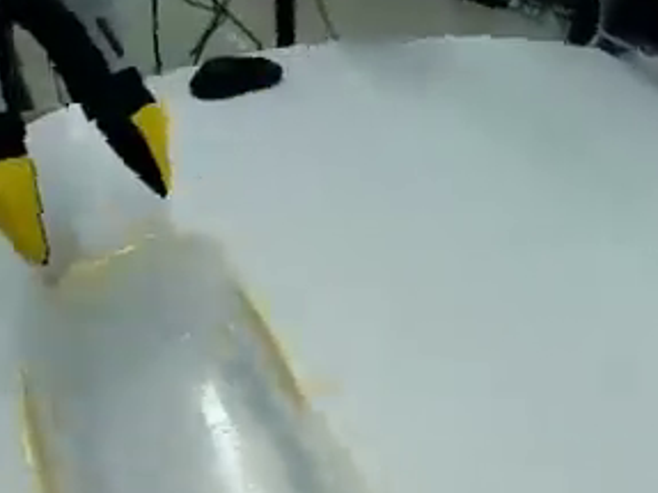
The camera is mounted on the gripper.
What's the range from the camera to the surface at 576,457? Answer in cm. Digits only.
23.3
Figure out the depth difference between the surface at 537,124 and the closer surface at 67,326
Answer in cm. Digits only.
24.4
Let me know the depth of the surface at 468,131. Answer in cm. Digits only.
48.1
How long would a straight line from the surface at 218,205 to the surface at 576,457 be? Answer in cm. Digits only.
30.1
